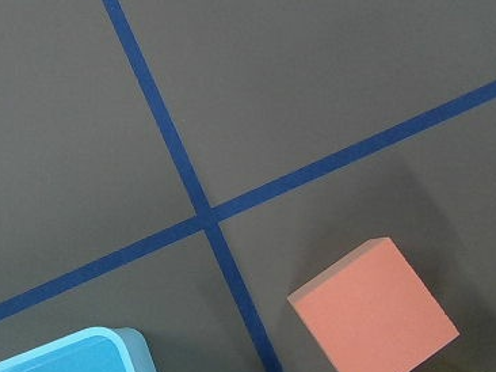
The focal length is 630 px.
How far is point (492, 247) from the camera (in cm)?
38.8
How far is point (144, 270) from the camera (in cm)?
40.3
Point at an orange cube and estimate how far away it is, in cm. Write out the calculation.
Location: (369, 311)
Edges: (324, 351), (421, 281)
Size in the image = sqrt((421 - 324)^2 + (351 - 281)^2) = 120 px
Actual size ≈ 6.3 cm
Distance from the camera = focal length * actual size / size in the image = 630 * 6.3 / 120 = 33.1 cm
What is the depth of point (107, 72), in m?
0.424
